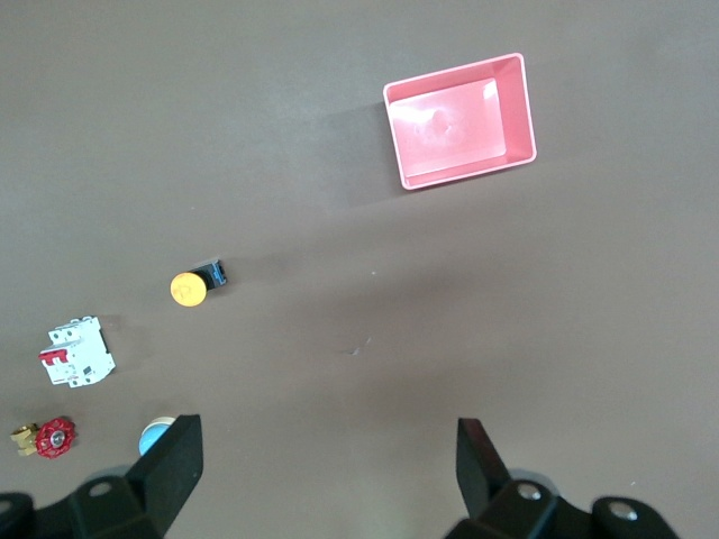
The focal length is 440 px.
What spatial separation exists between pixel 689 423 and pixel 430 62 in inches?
23.78

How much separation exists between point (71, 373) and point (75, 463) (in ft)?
0.631

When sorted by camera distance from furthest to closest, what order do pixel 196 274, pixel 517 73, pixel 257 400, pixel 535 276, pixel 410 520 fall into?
pixel 410 520 > pixel 257 400 > pixel 535 276 > pixel 196 274 > pixel 517 73

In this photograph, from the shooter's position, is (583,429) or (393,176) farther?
(583,429)

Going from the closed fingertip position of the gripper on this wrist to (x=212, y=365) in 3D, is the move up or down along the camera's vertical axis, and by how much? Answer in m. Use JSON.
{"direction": "down", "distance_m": 0.066}

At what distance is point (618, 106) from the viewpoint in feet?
1.669

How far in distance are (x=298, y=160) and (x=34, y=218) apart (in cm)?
33.5

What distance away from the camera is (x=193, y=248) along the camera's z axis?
54.2 centimetres

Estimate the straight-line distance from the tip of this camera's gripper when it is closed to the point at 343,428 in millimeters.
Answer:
465

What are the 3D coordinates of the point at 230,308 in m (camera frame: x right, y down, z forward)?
(-0.169, 0.048, 0.560)

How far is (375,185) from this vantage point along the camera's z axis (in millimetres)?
527

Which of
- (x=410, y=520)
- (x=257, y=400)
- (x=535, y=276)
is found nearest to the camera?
(x=535, y=276)

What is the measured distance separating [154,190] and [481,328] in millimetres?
446

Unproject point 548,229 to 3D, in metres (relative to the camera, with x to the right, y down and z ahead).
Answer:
(0.233, -0.052, 0.541)

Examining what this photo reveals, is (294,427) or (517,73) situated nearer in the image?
(517,73)

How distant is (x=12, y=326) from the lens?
0.562 m

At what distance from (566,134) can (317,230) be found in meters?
0.321

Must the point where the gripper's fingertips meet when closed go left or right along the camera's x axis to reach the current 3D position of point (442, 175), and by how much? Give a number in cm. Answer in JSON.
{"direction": "right", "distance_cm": 10.3}

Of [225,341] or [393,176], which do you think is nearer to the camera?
[393,176]

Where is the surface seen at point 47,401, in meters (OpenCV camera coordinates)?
(-0.429, 0.178, 0.588)

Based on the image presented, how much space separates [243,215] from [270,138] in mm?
97

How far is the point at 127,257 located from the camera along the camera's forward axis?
0.543m

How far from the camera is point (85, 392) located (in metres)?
0.585

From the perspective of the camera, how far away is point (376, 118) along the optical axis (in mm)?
509

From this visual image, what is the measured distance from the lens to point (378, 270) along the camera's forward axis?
551mm

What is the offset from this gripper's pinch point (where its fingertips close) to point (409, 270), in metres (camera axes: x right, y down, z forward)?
(0.070, -0.061, 0.387)

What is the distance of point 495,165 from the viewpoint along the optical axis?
0.486 meters
